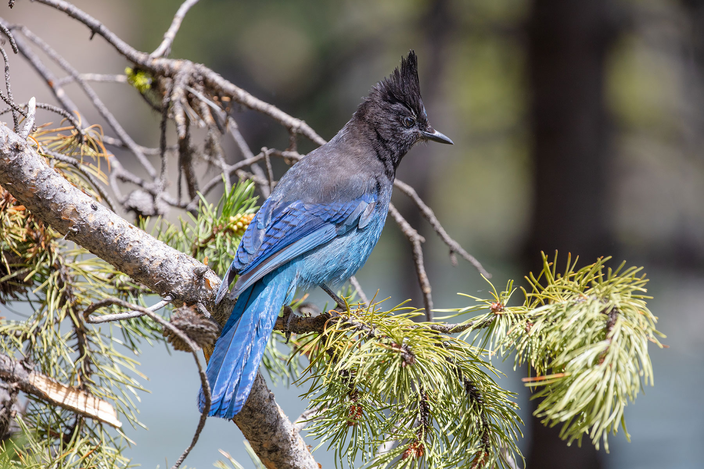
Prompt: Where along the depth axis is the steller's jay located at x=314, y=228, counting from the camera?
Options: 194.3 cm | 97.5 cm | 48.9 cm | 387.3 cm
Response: 48.9 cm

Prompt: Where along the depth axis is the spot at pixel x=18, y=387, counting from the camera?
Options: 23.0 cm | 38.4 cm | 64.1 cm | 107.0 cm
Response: 38.4 cm

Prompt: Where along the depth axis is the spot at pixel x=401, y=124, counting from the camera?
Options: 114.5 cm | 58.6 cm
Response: 58.6 cm

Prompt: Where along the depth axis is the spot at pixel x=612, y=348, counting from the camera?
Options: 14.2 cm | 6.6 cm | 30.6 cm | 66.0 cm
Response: 30.6 cm

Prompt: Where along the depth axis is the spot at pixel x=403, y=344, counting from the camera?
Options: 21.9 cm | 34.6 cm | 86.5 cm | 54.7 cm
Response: 34.6 cm

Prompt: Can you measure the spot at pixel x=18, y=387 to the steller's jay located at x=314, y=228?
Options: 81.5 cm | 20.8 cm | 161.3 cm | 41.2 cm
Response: 20.8 cm

